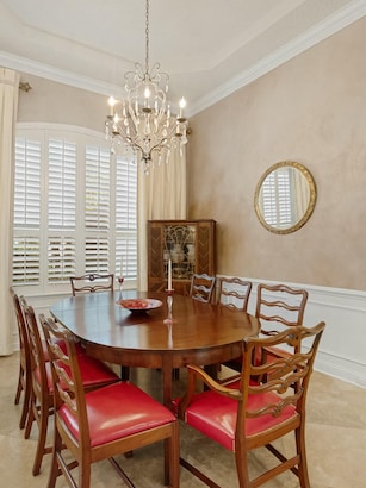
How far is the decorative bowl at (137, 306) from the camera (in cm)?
242.0
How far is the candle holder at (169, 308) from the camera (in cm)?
217.6
